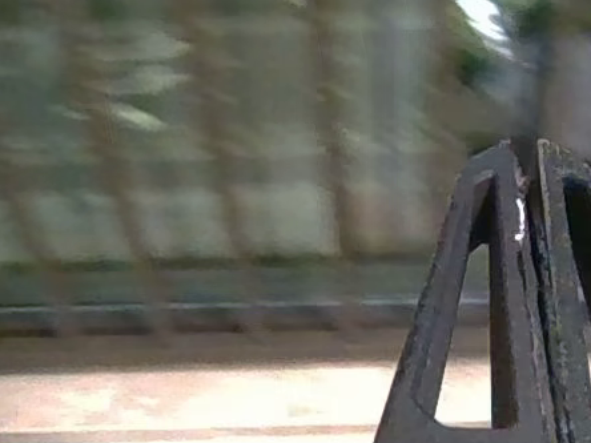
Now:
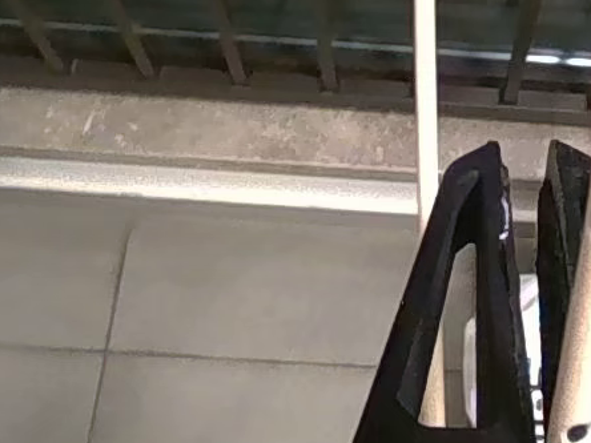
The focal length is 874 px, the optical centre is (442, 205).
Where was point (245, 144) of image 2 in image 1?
[265, 409]
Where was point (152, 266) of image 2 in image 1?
out of view
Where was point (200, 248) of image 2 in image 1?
out of view
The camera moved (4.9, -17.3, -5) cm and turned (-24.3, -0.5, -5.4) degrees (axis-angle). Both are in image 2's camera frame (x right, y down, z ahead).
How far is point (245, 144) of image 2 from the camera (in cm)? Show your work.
Match in image 1: (265, 409)
Lens distortion: small
Corrected for the turn = (265, 409) rotated by (24.3, 0.5, 5.4) degrees = (273, 16)
Parallax in y = 16 - 144 = -128 px
Pixels from centre = 16 - 205 = -189 px
Depth = (focal length * move down - pixels from centre * move ahead) / parallax = (874 * (-17.3) - (-189) * (-5)) / (-128) = (-15120.2 - 945) / (-128) = -16065.2 / (-128) = 125.5 cm
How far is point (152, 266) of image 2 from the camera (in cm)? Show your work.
Match in image 1: out of view, so can't triangulate
Depth: about 145.7 cm
